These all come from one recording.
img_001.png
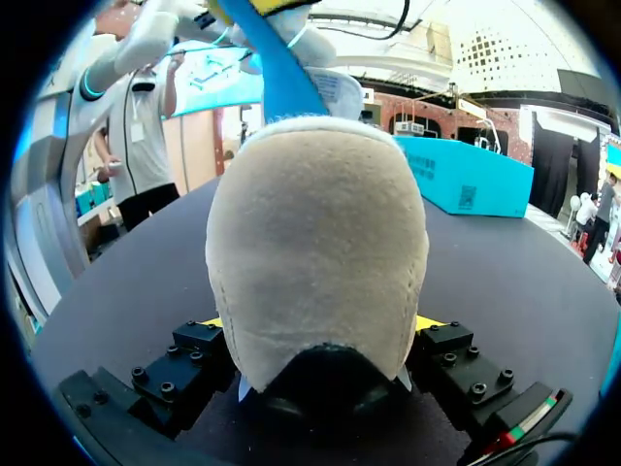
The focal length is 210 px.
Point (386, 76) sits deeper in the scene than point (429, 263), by 448cm.
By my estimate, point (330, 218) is 5cm from the camera.
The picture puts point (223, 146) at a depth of 411cm.
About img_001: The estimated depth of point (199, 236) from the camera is 26cm.
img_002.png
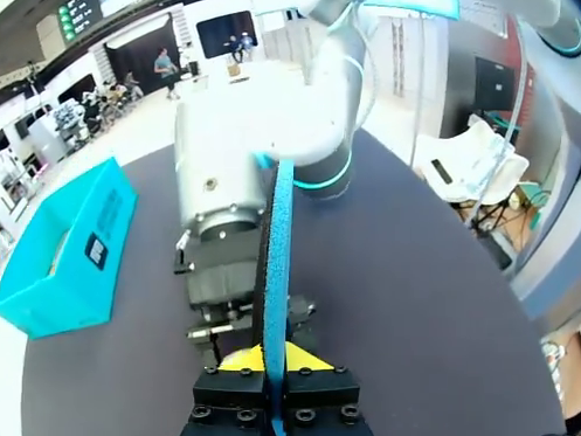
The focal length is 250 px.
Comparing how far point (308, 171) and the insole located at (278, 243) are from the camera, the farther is point (308, 171).
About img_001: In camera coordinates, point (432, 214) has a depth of 34cm.
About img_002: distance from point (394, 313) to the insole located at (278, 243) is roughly 26cm
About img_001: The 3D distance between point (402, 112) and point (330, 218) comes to 696cm.
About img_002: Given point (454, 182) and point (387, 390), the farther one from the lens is point (454, 182).
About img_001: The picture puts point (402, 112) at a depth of 521cm.
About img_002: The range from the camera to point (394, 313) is 28cm.
